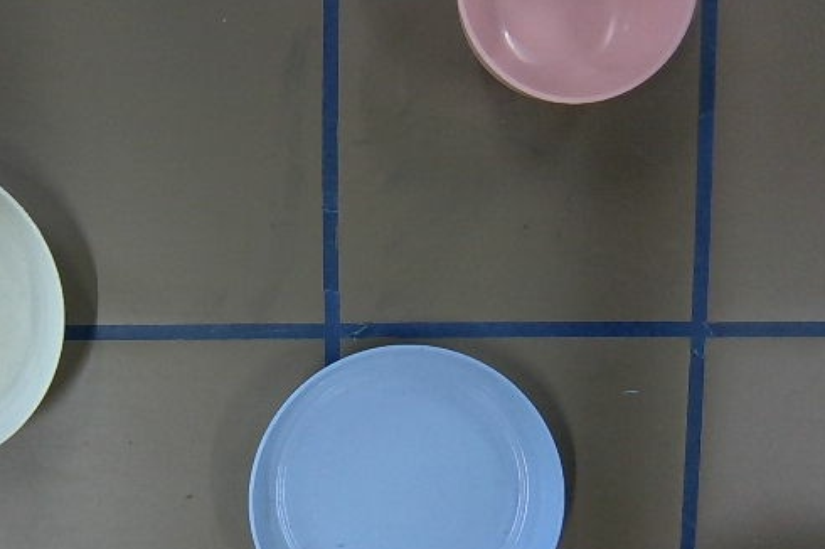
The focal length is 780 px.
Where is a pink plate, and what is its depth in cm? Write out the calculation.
Pixel: (573, 12)
Edges: (460, 15), (691, 15)
Apparent size = 691 - 460 = 231 px
Real size: about 13.2 cm
Distance = focal length * real size / apparent size = 780 * 13.2 / 231 = 44.6 cm
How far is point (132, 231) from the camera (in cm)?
50.4
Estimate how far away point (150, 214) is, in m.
0.503
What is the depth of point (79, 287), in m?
0.507
